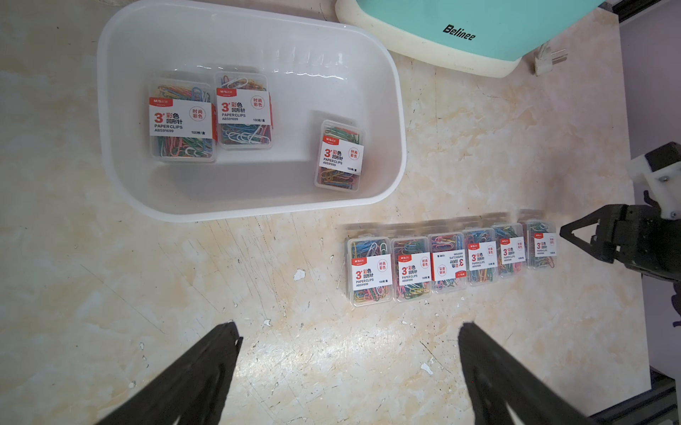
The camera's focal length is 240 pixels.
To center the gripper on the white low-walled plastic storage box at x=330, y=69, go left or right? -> In the photo, the white low-walled plastic storage box at x=330, y=69 is found to the left of the gripper.
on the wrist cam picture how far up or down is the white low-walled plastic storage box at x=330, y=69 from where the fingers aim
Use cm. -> The gripper-frame vertical offset from the gripper line to the white low-walled plastic storage box at x=330, y=69 comes out to 9.4 centimeters up.
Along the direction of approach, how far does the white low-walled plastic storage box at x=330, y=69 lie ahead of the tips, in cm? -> Along where the gripper points, the separation between its tips and the white low-walled plastic storage box at x=330, y=69 is 24.5 centimeters.
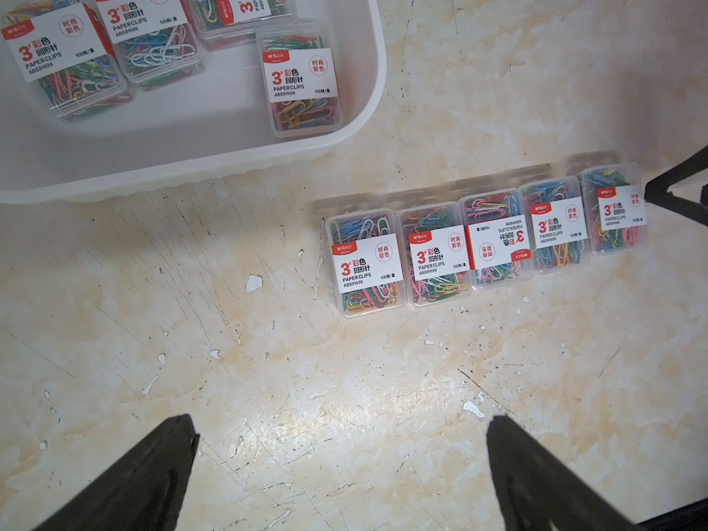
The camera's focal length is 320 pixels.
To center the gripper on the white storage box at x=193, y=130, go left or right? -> In the photo, the white storage box at x=193, y=130 is found to the left of the gripper.
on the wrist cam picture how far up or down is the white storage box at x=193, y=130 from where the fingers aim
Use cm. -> The gripper-frame vertical offset from the gripper line to the white storage box at x=193, y=130 comes out to 6.3 centimeters up.
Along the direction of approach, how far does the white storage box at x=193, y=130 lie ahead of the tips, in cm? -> Along where the gripper points, the separation between its tips and the white storage box at x=193, y=130 is 17.9 centimeters.
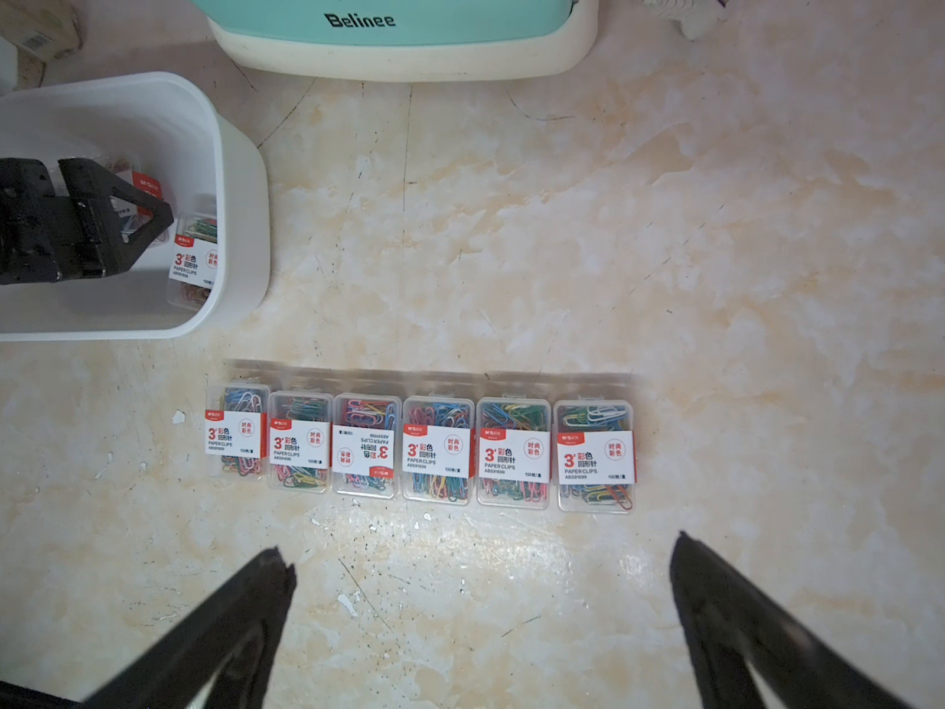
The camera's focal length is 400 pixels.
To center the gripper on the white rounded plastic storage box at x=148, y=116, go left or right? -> In the photo, the white rounded plastic storage box at x=148, y=116 is found to the left of the gripper.
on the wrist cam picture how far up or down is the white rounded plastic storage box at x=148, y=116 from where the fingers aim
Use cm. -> The gripper-frame vertical offset from the gripper line to the white rounded plastic storage box at x=148, y=116 comes out to 9.7 centimeters up.
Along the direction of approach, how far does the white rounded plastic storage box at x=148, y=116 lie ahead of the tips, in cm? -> Along where the gripper points, the separation between its tips and the white rounded plastic storage box at x=148, y=116 is 27.2 centimeters.
